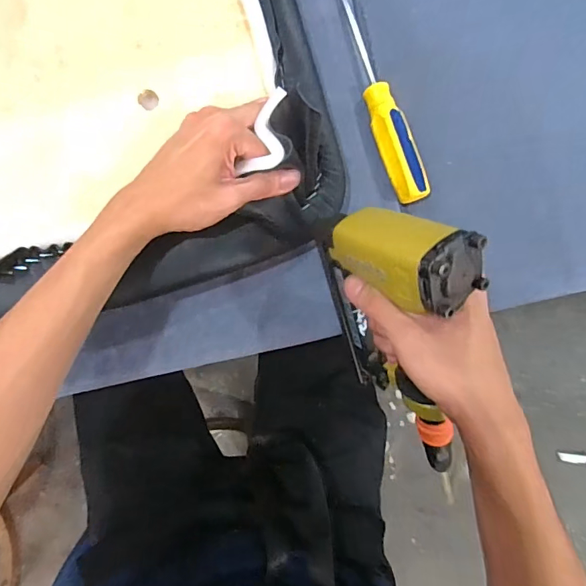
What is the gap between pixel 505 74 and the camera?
46.8cm

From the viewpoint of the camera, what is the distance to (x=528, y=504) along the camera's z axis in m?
0.295

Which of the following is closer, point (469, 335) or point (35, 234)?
point (469, 335)

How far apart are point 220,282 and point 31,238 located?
0.166 metres

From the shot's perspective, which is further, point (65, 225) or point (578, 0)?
point (578, 0)

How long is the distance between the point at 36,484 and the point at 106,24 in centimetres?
115.4

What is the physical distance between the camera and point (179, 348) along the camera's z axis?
416 millimetres

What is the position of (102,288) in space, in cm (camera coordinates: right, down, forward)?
(-13.5, -0.3, 30.5)

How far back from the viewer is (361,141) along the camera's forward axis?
44.2 centimetres

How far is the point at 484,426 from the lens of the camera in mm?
294

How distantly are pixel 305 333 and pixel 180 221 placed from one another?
166 mm

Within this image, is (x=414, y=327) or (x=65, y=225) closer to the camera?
(x=414, y=327)

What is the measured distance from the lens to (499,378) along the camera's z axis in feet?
1.005

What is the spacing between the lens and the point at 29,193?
351mm

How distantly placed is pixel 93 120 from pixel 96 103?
0.015 m

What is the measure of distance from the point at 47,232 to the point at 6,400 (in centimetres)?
14.9

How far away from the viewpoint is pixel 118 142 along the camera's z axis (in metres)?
0.364

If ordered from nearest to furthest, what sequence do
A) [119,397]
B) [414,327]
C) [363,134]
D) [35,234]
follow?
1. [414,327]
2. [35,234]
3. [363,134]
4. [119,397]

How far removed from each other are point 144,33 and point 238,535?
47.4 centimetres

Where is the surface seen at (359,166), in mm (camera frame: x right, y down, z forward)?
(63, -124, 442)

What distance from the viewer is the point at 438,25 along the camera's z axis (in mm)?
458

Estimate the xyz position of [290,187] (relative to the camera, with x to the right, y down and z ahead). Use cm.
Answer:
(-0.4, -8.5, 36.2)

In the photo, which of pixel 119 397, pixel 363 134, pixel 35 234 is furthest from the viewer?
pixel 119 397
